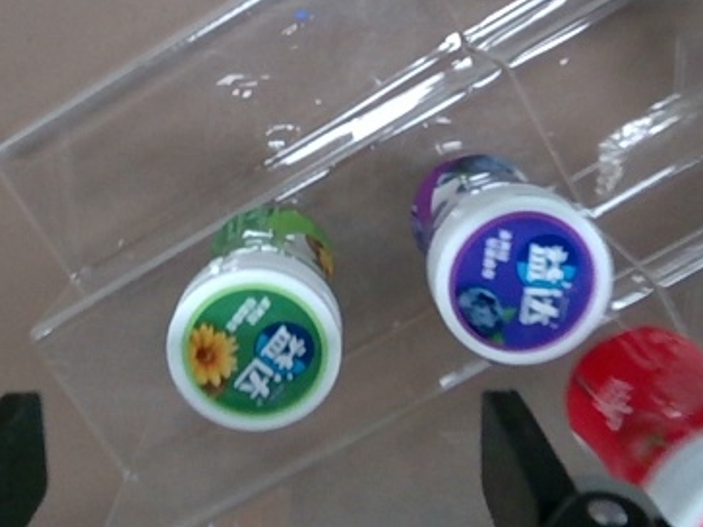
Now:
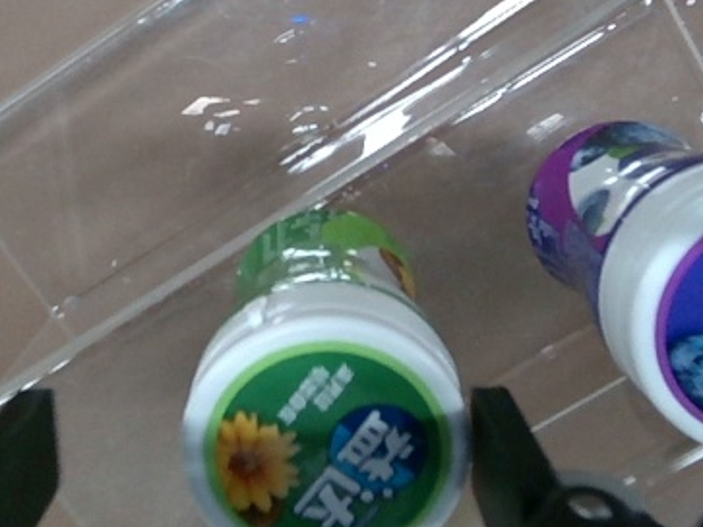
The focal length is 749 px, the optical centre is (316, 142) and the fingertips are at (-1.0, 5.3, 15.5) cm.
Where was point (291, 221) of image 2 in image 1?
[248, 214]
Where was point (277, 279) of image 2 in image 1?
[235, 248]
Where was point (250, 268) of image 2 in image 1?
[219, 244]
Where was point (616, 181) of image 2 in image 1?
[453, 195]
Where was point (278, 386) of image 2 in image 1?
[226, 308]
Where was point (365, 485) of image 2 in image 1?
[276, 371]
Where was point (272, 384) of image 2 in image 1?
[222, 307]
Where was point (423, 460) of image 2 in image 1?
[311, 357]
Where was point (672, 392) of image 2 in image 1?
[459, 321]
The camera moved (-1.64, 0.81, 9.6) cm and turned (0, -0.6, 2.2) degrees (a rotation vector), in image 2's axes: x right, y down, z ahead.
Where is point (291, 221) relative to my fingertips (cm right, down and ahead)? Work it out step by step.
In image 1: (248, 214)
Lens distortion: small
Corrected for the turn = (248, 214) rotated by (0, 0.6, -2.2) degrees = (259, 216)
Parallax in x = 259 - 291 = -32 px
Pixels from centre = 259 - 316 = -57 px
Depth = (focal length * move right - pixels from centre * move ahead) / parallax = (749 * (-1.64) - (-57) * 9.6) / (-32) = (-1228.36 - (-547.2)) / (-32) = -681.16 / (-32) = 21.3 cm
Right of the camera = (x - centre x) * depth / focal length = (291 - 316) * 21.3 / 749 = -0.7 cm
Down from the camera = (y - centre y) * depth / focal length = (221 - 142) * 21.3 / 749 = 2.2 cm
From the fingertips = (right, down, depth) - fingertips = (-0.7, 2.2, 21.3) - (-1.0, 5.3, 15.5) = (0.3, -3.1, 5.8) cm
Between the fingers? no
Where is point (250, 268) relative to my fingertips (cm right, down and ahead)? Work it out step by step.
In image 1: (219, 244)
Lens distortion: small
Corrected for the turn = (219, 244) rotated by (0, 0.6, -2.2) degrees = (231, 247)
Parallax in y = 247 - 268 = -21 px
Pixels from centre = 247 - 142 = 105 px
Depth = (focal length * move down - pixels from centre * move ahead) / parallax = (749 * 0.81 - 105 * 9.6) / (-21) = (606.69 - 1008) / (-21) = -401.31 / (-21) = 19.1 cm
Right of the camera = (x - centre x) * depth / focal length = (250 - 316) * 19.1 / 749 = -1.7 cm
Down from the camera = (y - centre y) * depth / focal length = (268 - 142) * 19.1 / 749 = 3.2 cm
From the fingertips = (right, down, depth) - fingertips = (-1.7, 3.2, 19.1) - (-1.0, 5.3, 15.5) = (-0.7, -2.1, 3.6) cm
Between the fingers? no
